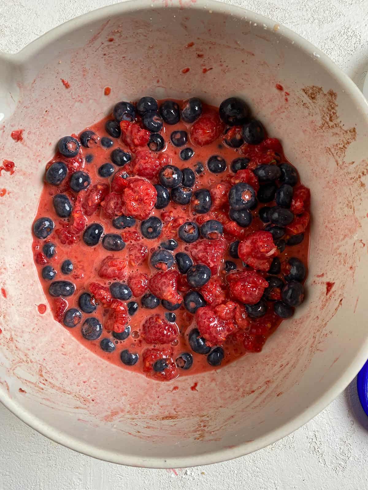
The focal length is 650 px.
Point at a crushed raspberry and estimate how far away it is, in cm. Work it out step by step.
Location: (158, 330)
Opposite edges: (142, 325), (177, 336)
Apparent size = sqrt((177 - 142)**2 + (336 - 325)**2) = 37 px
True size ~ 2.3 cm
Depth = focal length * true size / apparent size = 650 * 2.3 / 37 = 40.4 cm
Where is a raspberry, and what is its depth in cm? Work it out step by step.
Location: (247, 286)
Opposite edges: (227, 280), (263, 290)
Apparent size = sqrt((263 - 227)**2 + (290 - 280)**2) = 37 px
True size ~ 2.4 cm
Depth = focal length * true size / apparent size = 650 * 2.4 / 37 = 42.2 cm
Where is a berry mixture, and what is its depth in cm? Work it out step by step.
Location: (171, 235)
Opposite edges: (115, 363), (234, 98)
Apparent size = sqrt((234 - 115)**2 + (363 - 98)**2) = 290 px
True size ~ 18.5 cm
Depth = focal length * true size / apparent size = 650 * 18.5 / 290 = 41.5 cm
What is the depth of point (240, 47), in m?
0.386
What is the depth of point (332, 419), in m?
0.419
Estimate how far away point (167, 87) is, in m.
0.419
